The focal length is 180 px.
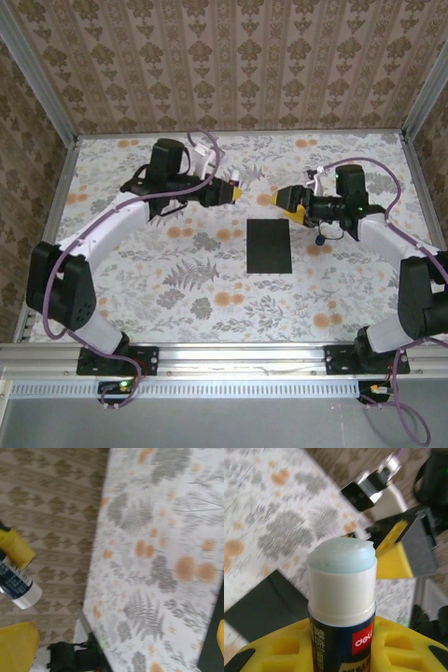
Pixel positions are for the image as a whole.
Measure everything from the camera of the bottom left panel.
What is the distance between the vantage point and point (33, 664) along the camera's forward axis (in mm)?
458

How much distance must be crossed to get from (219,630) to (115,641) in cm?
42.6

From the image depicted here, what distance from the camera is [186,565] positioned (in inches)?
11.05

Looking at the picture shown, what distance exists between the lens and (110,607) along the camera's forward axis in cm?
52.4

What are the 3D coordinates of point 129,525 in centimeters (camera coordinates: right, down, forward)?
(4.7, -9.1, 47.4)

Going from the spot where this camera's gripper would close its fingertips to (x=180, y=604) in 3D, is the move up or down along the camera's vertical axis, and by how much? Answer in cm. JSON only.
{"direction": "down", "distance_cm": 3.5}

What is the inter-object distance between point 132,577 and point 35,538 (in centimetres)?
47.5

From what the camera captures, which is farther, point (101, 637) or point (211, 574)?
point (101, 637)

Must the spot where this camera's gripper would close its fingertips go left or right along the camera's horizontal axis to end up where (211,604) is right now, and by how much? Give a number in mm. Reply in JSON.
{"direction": "right", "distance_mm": 124}

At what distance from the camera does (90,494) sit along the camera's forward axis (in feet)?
2.542

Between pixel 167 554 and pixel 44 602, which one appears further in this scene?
pixel 44 602

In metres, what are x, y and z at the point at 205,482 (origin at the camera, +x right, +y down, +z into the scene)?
(0.141, -0.117, 0.261)

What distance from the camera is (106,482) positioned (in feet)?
2.267

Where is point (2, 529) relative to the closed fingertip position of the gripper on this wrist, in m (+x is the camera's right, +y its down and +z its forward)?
(-0.115, -0.065, 0.093)

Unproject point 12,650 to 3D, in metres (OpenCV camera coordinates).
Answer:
(-0.040, 0.037, 0.077)

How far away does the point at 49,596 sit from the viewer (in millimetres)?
796

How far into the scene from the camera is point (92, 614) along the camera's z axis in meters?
0.664

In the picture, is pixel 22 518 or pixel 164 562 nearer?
pixel 164 562

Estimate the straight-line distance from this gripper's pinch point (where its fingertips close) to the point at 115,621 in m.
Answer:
0.419

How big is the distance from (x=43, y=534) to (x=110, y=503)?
303 mm

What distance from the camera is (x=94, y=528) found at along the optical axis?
0.808m

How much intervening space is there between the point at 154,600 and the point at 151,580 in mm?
40

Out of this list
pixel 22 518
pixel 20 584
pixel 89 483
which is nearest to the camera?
pixel 20 584

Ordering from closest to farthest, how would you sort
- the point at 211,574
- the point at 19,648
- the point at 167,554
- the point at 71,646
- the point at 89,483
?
1. the point at 19,648
2. the point at 211,574
3. the point at 167,554
4. the point at 71,646
5. the point at 89,483

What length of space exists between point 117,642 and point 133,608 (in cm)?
11.7

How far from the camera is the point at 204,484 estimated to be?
265 millimetres

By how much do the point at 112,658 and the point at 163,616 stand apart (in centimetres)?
24.7
